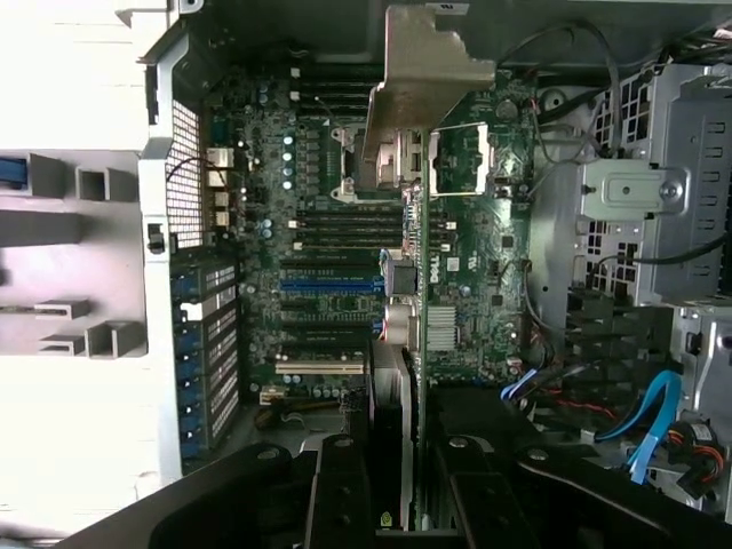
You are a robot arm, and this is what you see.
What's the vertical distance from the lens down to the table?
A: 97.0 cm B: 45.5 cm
B
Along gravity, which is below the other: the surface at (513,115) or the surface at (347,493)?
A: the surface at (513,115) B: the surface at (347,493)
A
